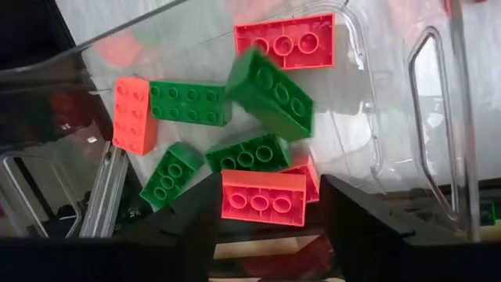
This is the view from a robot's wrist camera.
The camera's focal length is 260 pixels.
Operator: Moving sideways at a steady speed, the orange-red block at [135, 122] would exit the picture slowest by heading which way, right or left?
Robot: Right
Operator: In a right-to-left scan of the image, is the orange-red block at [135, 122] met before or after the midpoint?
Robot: After
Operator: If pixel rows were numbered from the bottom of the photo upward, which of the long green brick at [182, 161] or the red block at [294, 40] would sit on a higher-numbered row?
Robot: The red block
